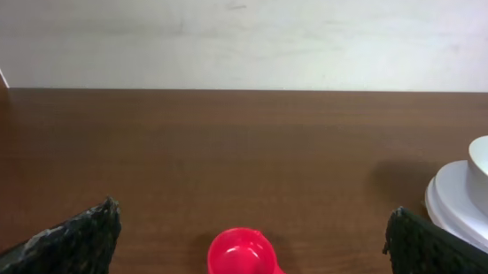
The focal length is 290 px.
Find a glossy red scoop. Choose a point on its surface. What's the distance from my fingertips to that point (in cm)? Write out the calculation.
Where the fingertips would meet: at (255, 221), depth ≈ 9.5 cm
Glossy red scoop: at (241, 259), depth ≈ 26.4 cm
Ahead = object depth − fingertip depth = 26.4 − 9.5 = 16.9 cm
Right of the fingertips ≈ -1.4 cm
Down from the fingertips ≈ 9.5 cm
Distance = √(ahead² + right² + down²) = √(16.9² + (-1.4)² + 9.5²) = 19.4 cm
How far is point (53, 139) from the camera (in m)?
0.46
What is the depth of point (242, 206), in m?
0.34
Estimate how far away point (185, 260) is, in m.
0.28
